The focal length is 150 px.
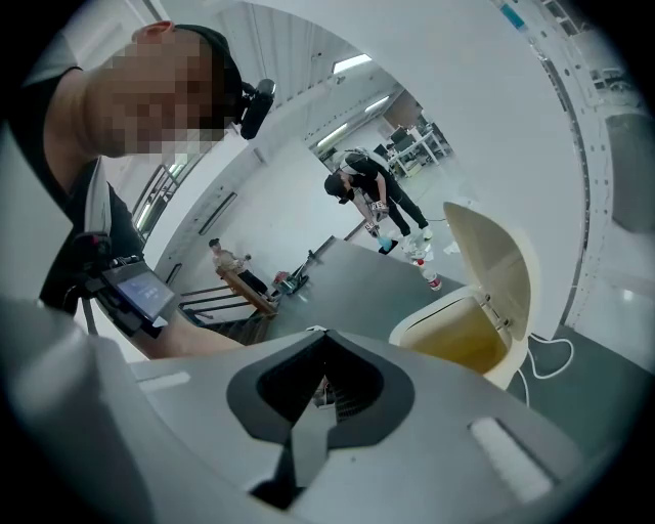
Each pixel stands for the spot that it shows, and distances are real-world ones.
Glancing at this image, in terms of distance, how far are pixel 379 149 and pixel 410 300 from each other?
486.2 cm

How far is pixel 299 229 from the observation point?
11.883 feet

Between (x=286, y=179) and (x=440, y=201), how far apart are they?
319.1 cm

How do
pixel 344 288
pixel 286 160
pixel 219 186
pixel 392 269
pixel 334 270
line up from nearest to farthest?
1. pixel 392 269
2. pixel 344 288
3. pixel 334 270
4. pixel 219 186
5. pixel 286 160

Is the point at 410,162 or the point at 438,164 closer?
the point at 438,164

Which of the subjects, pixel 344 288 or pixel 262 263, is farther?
pixel 262 263

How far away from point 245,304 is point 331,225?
2597mm

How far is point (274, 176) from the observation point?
10.821 feet

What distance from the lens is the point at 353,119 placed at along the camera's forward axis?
4049 millimetres

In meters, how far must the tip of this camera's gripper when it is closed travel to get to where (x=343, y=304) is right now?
1.322

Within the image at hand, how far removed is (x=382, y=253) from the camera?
5.252 ft

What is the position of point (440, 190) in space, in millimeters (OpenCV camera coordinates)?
(1852, -1107, 2085)

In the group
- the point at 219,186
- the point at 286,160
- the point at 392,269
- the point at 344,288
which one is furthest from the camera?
the point at 286,160

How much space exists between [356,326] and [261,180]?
11.985 ft

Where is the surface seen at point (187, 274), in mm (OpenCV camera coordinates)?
(-3590, 424, 3162)

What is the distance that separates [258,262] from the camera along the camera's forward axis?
353.4cm

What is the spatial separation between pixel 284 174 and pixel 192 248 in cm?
289.5

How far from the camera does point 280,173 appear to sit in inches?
130.51

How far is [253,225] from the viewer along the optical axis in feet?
11.097

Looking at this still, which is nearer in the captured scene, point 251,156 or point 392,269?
point 392,269

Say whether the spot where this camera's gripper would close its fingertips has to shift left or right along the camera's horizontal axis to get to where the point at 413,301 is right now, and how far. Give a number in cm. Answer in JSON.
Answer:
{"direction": "right", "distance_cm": 50.7}

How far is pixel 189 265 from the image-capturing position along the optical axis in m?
3.148

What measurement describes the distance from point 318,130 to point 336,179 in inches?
158.91

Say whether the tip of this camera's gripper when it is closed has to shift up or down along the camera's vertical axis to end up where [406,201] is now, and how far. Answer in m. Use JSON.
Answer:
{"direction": "up", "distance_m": 0.673}

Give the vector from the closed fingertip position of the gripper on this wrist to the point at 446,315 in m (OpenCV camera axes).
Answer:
(0.277, 0.077, 0.181)

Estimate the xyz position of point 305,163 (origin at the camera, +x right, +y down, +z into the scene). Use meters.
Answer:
(-0.537, -2.315, 3.394)

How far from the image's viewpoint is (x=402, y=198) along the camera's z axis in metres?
1.508
